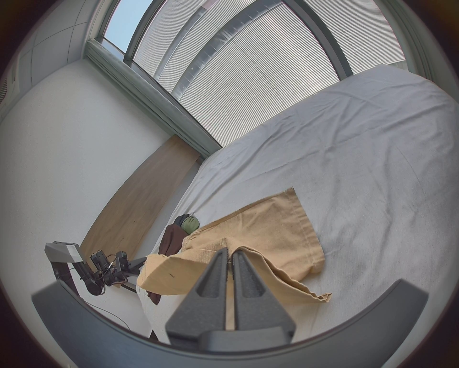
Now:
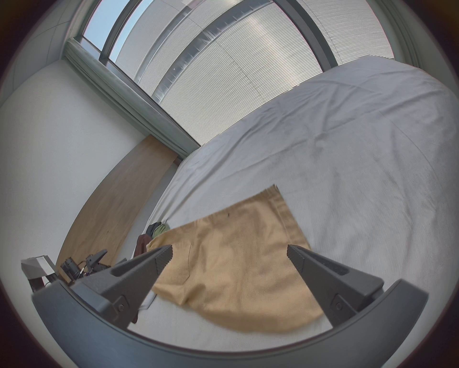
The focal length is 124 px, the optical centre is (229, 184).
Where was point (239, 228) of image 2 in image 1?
[263, 218]
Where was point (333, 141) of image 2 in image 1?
[339, 154]
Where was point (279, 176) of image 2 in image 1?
[295, 180]
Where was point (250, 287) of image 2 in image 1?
[271, 258]
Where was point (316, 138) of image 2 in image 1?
[326, 150]
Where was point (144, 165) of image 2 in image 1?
[170, 162]
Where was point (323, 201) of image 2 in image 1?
[326, 200]
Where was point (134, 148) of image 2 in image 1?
[160, 147]
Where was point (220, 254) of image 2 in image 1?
[249, 236]
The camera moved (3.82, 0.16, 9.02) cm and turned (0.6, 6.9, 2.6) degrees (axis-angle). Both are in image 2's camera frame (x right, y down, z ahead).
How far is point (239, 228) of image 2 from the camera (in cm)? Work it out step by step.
Match in image 1: (263, 218)
Lens distortion: small
Without the rotation = (263, 218) rotated by (-0.6, -6.9, -2.6) degrees = (249, 217)
Shift in y = 217 − 228 = -11 px
Pixels from centre = 217 − 184 = 33 px
Depth = (focal length × move down − pixels from centre × move ahead) / shift = (124 × 0.16 − 33 × 9.02) / (-11) = (19.84 − 297.66) / (-11) = -277.82 / (-11) = 25.3 cm
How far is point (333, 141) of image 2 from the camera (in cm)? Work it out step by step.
Match in image 1: (339, 154)
Lens distortion: too large to triangulate
Estimated depth ≈ 22.6 cm
